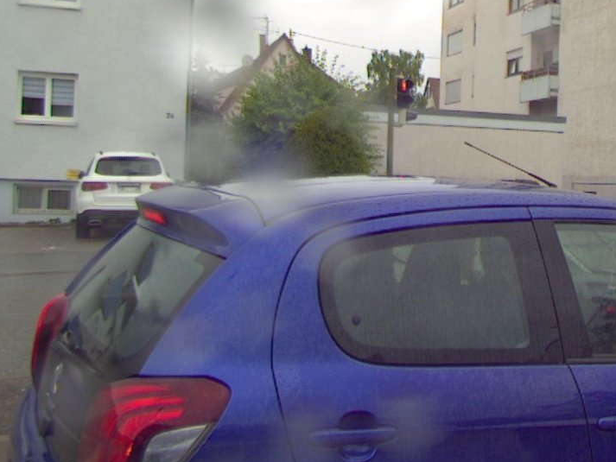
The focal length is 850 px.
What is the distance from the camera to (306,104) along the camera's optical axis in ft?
58.5

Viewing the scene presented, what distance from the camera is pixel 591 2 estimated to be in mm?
29812

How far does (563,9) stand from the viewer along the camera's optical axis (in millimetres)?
31925

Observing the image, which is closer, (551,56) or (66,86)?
(66,86)

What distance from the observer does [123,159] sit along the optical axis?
1636 centimetres

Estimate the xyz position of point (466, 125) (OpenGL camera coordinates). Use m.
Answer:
(3.77, 2.40, -19.76)

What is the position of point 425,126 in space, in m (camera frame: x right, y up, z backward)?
(2.75, 2.34, -19.53)

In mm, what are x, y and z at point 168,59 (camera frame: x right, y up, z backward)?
(-3335, 4017, -21018)

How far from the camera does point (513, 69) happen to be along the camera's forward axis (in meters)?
36.2

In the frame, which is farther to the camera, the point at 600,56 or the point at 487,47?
the point at 487,47

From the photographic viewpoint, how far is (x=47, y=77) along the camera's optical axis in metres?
20.7

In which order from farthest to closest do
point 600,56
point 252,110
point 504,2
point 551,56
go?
point 504,2 → point 551,56 → point 600,56 → point 252,110

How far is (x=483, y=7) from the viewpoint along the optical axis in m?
39.5

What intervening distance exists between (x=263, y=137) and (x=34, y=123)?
6006 millimetres

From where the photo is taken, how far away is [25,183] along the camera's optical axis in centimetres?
2081

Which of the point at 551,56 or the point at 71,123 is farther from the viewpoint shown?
the point at 551,56

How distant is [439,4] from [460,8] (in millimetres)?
3679

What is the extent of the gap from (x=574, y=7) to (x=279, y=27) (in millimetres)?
35618

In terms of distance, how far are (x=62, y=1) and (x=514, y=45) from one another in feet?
71.8

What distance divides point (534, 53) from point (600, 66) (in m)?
6.07

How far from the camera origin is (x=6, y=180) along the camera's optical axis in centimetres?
2061

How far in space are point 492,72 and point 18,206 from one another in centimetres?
2423

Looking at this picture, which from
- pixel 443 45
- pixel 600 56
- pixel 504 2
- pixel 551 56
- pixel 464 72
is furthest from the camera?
pixel 443 45
